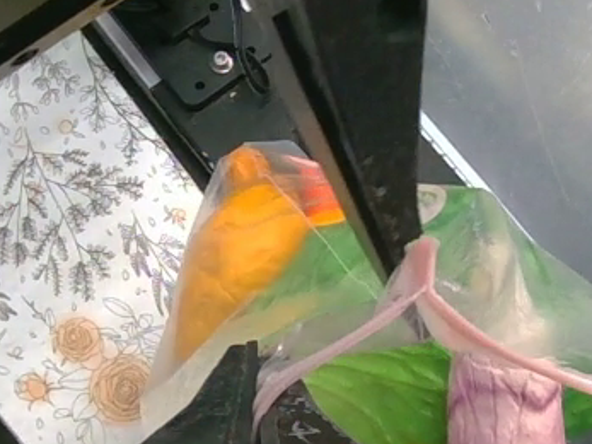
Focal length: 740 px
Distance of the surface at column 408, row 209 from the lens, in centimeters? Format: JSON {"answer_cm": 11.9}
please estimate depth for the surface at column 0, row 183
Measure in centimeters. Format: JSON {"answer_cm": 46.4}
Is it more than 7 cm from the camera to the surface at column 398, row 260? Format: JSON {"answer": true}
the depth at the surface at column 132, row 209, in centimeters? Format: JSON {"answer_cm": 46.1}
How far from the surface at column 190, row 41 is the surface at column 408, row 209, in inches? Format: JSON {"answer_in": 15.5}
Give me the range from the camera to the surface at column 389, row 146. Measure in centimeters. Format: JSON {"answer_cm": 10.6}
